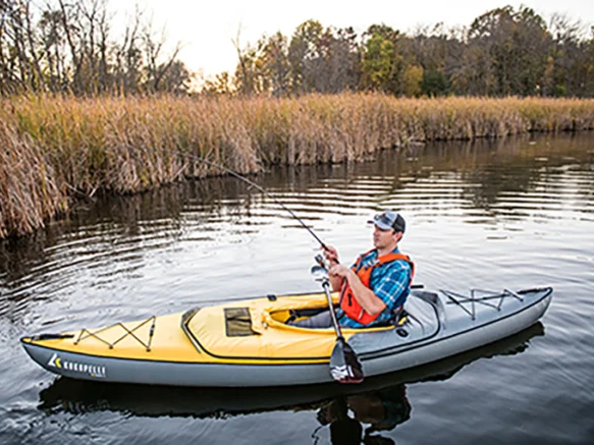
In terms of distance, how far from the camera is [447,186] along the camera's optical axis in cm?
1103

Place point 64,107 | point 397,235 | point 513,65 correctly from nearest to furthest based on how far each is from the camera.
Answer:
point 397,235 → point 64,107 → point 513,65

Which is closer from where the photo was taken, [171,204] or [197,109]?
[171,204]

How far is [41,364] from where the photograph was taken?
3349 mm

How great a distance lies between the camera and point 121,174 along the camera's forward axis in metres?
9.56

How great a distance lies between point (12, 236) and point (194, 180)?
531cm

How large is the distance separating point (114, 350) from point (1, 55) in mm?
11691

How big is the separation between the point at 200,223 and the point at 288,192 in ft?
8.92

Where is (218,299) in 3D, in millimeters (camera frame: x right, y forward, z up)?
(-799, 4941, -788)

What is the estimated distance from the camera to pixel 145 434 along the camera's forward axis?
2.99m

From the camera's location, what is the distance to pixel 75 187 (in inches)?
360

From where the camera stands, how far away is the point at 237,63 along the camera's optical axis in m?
25.0

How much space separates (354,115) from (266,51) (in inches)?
963

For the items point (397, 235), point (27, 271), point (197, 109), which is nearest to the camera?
point (397, 235)

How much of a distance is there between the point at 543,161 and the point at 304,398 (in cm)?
1337

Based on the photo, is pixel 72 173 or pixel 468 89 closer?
pixel 72 173

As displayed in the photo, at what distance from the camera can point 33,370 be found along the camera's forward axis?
3.65 meters

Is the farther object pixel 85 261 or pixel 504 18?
pixel 504 18

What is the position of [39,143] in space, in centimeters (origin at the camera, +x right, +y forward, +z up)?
(-429, 800, 132)

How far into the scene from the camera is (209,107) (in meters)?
12.0

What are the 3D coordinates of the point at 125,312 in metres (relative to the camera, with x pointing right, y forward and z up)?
(-1.64, 4.62, -0.86)

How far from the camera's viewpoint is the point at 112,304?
15.7 ft

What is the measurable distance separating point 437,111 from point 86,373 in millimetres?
19838
